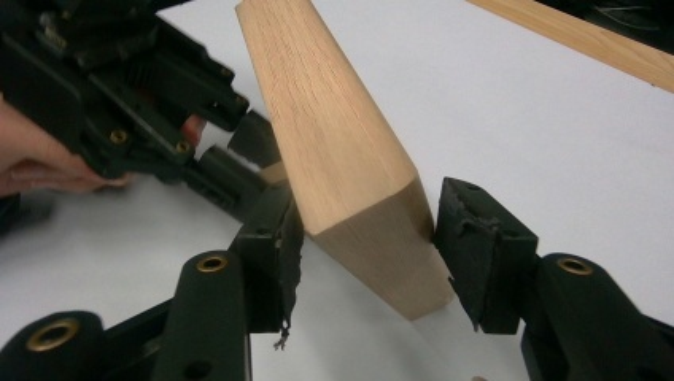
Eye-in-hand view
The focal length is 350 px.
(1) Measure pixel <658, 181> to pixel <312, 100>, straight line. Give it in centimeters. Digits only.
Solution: 24.8
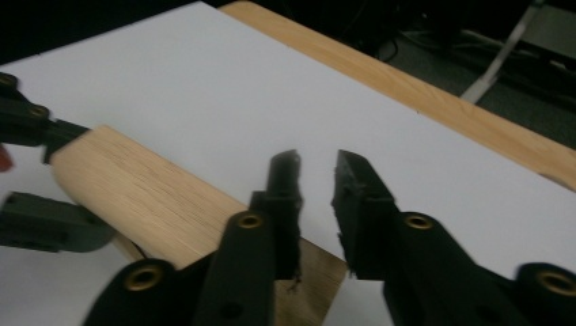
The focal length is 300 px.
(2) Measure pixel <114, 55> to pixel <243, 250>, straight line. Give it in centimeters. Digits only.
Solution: 41.9
